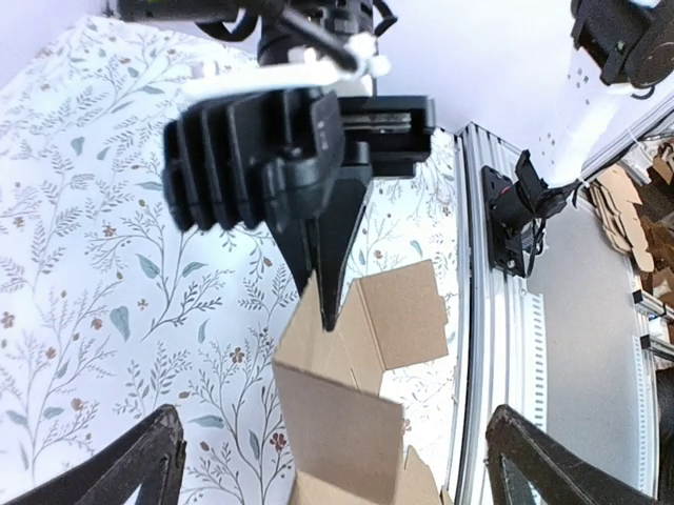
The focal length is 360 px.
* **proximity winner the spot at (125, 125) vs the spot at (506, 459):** The spot at (506, 459)
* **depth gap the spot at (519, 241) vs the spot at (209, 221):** 44.7 cm
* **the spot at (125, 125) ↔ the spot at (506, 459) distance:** 47.6 cm
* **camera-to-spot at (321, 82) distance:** 7.2 cm
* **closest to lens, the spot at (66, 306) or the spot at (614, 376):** The spot at (66, 306)
